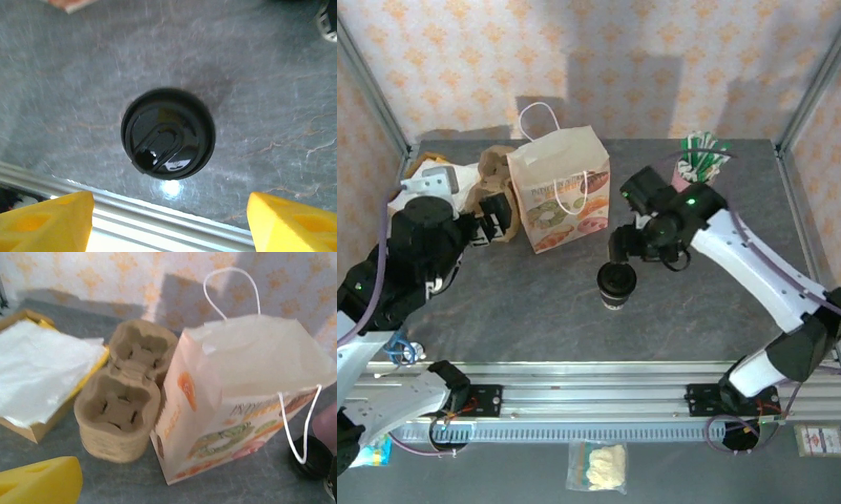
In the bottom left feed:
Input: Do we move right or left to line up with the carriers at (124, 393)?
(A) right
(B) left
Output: B
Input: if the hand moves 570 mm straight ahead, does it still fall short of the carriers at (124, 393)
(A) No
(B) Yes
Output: A
